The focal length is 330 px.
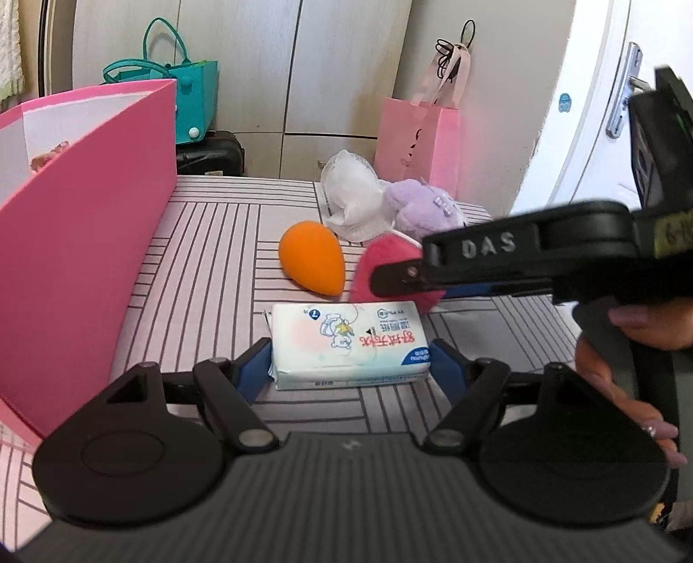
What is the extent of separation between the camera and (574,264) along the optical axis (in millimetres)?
91

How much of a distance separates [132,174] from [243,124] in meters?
0.851

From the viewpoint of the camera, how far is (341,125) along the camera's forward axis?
98.6 centimetres

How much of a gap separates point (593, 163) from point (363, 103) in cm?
73.5

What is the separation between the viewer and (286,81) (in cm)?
83.5

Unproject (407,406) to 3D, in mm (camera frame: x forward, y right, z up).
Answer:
(163, 32, -66)

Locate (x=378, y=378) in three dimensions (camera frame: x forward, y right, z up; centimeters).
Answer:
(14.9, 1.5, -4.6)

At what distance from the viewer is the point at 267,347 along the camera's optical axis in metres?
0.145

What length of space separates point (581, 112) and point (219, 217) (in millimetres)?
604

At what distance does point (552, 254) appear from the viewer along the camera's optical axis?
0.292 ft

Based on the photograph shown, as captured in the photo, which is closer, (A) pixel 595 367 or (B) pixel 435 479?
(B) pixel 435 479

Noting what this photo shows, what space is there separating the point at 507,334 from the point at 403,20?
3.400ft

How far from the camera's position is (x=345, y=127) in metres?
0.996

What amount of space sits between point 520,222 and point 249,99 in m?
0.969

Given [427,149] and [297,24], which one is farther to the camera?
[297,24]

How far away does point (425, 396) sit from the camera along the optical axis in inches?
6.63

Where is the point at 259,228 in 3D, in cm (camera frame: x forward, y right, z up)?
(26.3, -7.3, 4.4)

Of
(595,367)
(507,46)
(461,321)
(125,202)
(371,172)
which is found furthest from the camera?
(507,46)

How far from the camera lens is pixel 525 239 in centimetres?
9.7

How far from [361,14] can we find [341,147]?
18.40 inches

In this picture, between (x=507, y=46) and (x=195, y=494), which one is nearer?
(x=195, y=494)

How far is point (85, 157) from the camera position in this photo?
0.101 metres

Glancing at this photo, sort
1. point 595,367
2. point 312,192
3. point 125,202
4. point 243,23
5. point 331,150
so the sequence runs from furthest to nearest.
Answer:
point 331,150 → point 243,23 → point 312,192 → point 125,202 → point 595,367
